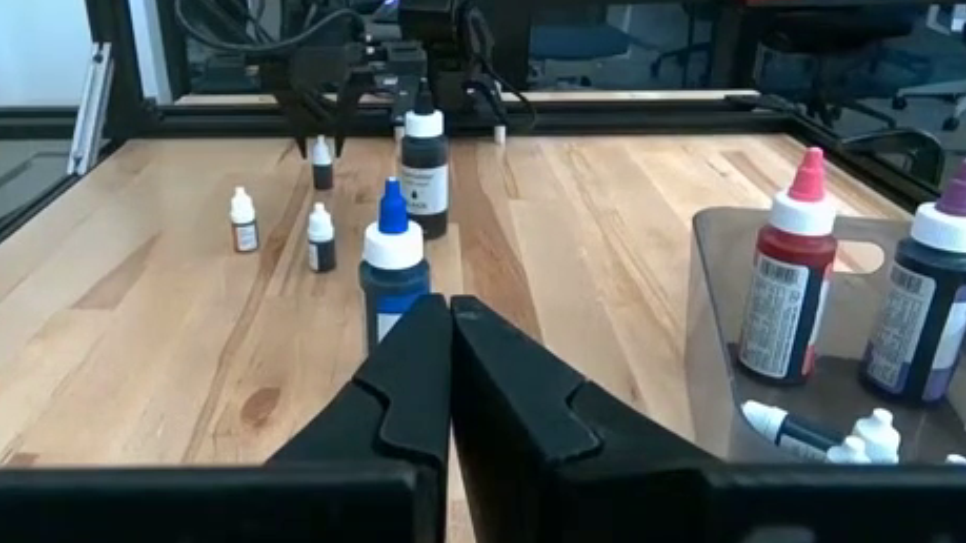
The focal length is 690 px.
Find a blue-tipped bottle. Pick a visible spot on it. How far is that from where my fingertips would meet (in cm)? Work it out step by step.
Where the fingertips would meet: pixel (452, 320), depth ≈ 10.9 cm
Blue-tipped bottle: pixel (392, 268), depth ≈ 31.5 cm
Ahead = object depth − fingertip depth = 31.5 − 10.9 = 20.6 cm
Right of the fingertips ≈ -0.7 cm
Down from the fingertips ≈ 1.1 cm
Total distance = √(ahead² + right² + down²) = √(20.6² + (-0.7)² + 1.1²) = 20.6 cm
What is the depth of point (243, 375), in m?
0.378
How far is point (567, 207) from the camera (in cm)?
57.2
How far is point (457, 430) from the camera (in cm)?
9.0
